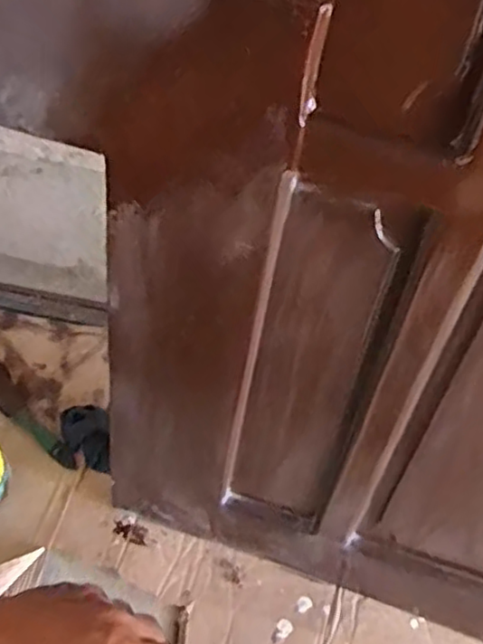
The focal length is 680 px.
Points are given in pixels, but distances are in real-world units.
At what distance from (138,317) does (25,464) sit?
40.4 cm

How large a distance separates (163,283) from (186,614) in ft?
1.427

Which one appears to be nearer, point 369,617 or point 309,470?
point 309,470

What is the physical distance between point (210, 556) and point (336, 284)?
0.456 meters

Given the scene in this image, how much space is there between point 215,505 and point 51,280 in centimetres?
52.0

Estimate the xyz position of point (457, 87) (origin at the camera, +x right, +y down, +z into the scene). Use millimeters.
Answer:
(128, -139, 403)

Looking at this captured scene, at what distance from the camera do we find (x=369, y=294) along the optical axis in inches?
19.98

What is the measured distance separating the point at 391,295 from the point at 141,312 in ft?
0.698

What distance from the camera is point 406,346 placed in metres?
0.521

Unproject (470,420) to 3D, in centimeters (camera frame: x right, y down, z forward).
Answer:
(19.0, 8.1, 56.1)

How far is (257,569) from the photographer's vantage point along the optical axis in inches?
32.28

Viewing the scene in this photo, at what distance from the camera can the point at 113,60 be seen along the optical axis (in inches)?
18.52

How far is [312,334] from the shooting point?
21.64 inches

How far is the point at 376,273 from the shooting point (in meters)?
0.496

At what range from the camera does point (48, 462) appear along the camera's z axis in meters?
0.887

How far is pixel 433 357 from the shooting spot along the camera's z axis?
0.524 m

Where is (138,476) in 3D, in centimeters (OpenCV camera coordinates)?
(-12.0, 18.0, 78.3)

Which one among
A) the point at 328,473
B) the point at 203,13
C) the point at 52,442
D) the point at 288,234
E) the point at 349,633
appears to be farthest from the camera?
the point at 52,442

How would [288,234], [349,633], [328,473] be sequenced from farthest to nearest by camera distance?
[349,633] > [328,473] > [288,234]

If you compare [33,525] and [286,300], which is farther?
[33,525]

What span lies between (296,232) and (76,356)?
0.579 m

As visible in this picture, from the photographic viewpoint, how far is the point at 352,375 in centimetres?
56.6

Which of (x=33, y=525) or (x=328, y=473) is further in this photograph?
(x=33, y=525)
